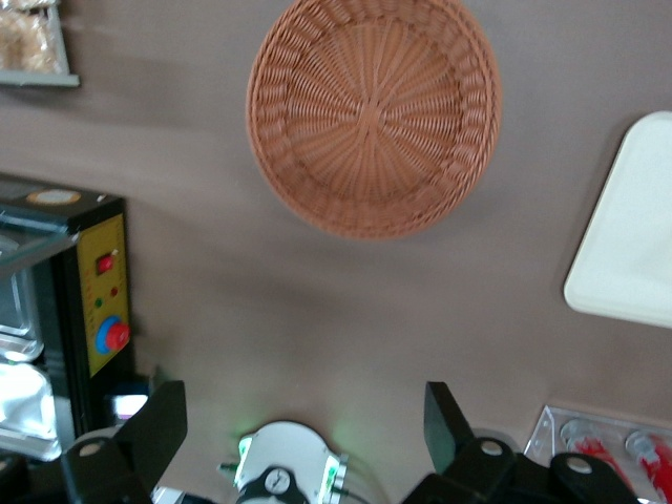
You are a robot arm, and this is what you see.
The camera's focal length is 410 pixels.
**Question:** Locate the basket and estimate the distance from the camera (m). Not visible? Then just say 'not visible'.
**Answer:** (373, 110), 0.506 meters

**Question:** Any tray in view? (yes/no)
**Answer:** Yes

